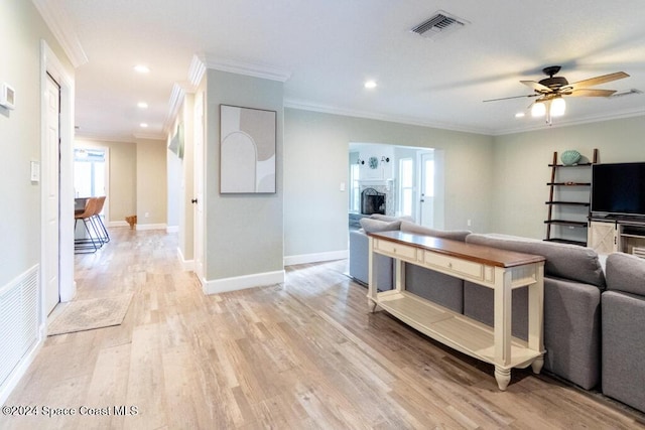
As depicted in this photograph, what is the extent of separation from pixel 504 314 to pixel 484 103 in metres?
3.99

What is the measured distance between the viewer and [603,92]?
3.26 m

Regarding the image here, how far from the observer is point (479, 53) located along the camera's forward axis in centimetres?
312

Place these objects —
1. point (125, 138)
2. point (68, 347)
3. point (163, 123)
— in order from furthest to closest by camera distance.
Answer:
point (125, 138) > point (163, 123) > point (68, 347)

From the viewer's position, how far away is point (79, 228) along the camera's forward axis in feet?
20.6

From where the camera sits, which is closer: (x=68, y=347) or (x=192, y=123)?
(x=68, y=347)

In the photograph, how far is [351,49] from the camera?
305cm

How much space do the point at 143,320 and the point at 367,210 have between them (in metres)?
7.35

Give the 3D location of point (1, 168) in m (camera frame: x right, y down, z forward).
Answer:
(-1.67, -0.24, 1.70)

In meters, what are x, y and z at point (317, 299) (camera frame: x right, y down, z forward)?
(-0.05, 0.86, 3.32)

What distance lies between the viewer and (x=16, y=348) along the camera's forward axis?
1.87 m

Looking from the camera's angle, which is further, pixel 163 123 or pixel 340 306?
pixel 163 123

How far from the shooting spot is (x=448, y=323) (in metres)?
2.34

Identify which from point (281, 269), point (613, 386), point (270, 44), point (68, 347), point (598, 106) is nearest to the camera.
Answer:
point (613, 386)

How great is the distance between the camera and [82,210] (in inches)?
229

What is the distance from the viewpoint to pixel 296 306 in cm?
312

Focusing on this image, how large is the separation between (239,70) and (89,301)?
2748mm

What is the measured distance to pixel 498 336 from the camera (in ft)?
6.02

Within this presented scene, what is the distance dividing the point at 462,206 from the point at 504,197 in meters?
1.04

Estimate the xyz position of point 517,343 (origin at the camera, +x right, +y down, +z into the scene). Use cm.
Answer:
(121, 80, 203)

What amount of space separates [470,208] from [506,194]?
0.86 m

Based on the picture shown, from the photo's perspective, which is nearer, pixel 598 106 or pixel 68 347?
pixel 68 347

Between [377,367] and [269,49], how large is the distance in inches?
112
